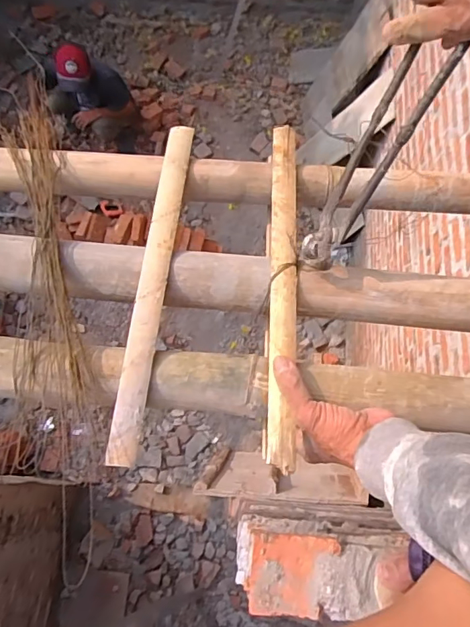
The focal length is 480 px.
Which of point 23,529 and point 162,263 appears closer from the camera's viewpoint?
point 162,263

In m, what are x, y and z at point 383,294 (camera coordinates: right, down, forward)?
(0.165, -0.021, 0.532)

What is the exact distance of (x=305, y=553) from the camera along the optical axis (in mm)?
553

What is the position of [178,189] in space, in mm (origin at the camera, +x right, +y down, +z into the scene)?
(-66, -145, 562)

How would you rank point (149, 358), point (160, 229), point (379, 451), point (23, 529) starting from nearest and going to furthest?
point (379, 451) < point (149, 358) < point (160, 229) < point (23, 529)

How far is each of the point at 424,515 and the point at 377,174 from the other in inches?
11.53

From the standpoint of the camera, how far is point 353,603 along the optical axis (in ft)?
1.767

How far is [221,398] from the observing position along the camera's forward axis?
490 millimetres

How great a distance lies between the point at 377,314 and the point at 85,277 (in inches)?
12.93

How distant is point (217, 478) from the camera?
2394mm

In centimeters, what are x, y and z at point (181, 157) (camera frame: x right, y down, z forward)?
(-6.5, -18.9, 58.0)

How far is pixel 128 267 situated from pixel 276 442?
0.244 meters

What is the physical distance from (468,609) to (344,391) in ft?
0.775

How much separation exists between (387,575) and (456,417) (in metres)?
0.197

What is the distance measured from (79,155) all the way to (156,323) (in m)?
0.241

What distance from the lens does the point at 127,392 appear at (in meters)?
0.471

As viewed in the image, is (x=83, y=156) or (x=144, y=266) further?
(x=83, y=156)

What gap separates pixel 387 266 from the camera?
8.199ft

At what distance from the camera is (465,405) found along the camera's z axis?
0.492m

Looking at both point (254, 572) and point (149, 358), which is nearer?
point (149, 358)

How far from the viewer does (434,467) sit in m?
0.341

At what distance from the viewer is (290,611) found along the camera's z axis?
0.536 m

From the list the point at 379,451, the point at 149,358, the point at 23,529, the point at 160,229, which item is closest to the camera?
the point at 379,451
